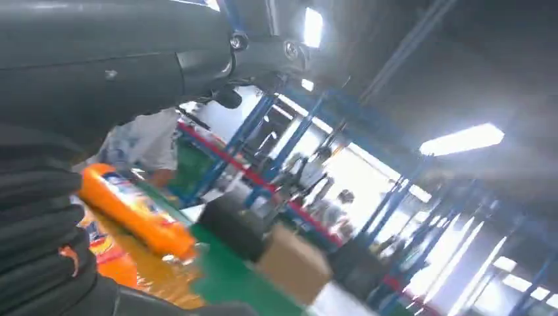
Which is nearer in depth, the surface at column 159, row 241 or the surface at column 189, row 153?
the surface at column 159, row 241
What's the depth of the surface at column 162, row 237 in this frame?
about 0.525 m
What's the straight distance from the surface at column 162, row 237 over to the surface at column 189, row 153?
about 2.358 m
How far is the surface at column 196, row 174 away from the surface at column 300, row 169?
about 1.193 m
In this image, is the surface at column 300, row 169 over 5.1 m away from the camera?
no
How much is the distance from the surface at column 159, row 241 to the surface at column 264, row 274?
about 0.421 m
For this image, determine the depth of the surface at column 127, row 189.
about 0.540 m
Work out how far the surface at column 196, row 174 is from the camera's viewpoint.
about 2.715 m
